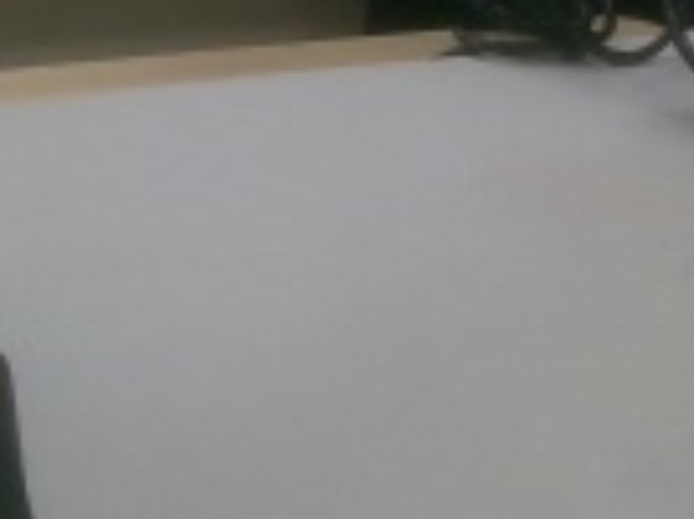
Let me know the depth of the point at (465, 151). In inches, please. Around 17.5in.
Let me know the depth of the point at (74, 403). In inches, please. Around 10.2in.
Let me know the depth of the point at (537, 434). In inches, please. Around 10.5in.
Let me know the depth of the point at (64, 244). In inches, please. Around 13.1in.
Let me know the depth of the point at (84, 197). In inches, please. Around 14.3in.
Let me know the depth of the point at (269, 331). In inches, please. Around 11.7in.
